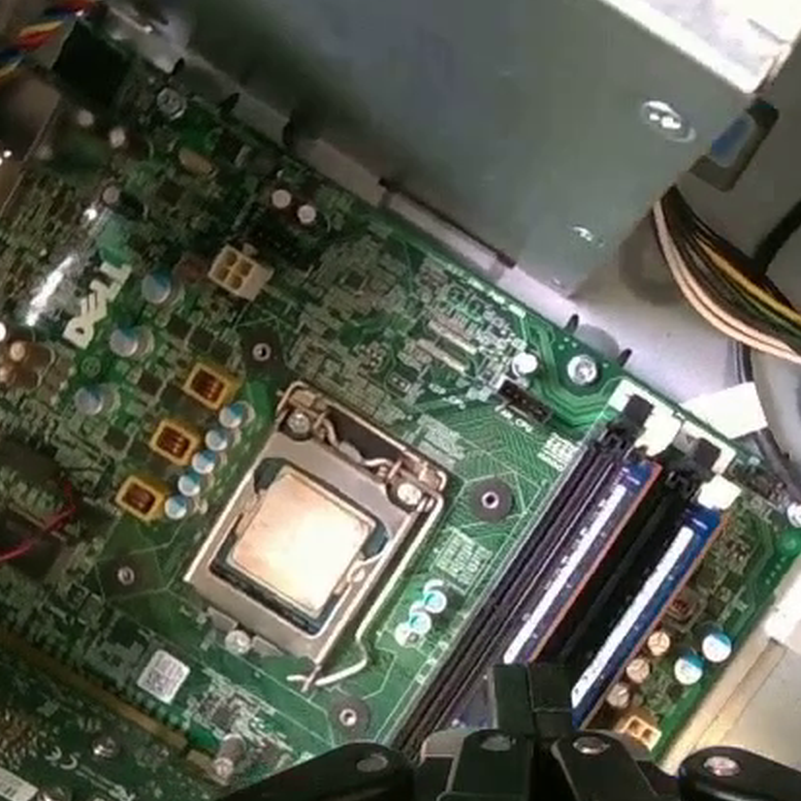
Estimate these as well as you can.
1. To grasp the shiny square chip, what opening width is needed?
3.0 cm.
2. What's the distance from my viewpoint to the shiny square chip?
20.9 cm.
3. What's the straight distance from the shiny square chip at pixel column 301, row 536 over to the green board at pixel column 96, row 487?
6.1 cm.
